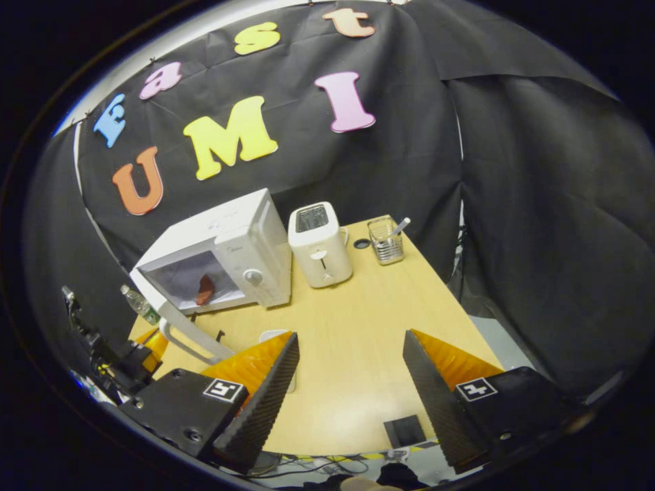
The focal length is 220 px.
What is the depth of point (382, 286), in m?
0.547
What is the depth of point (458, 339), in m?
0.361
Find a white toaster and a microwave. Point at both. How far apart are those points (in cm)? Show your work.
White toaster: at (318, 241), depth ≈ 50.4 cm
Microwave: at (227, 246), depth ≈ 41.1 cm
Offset in the image plane ≈ 18.3 cm
Depth offset = 50.4 - 41.1 = 9.3 cm
Distance = √(offset in the image plane² + depth offset²) = √(18.3² + 9.3²) = 20.5 cm
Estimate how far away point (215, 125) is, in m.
0.631
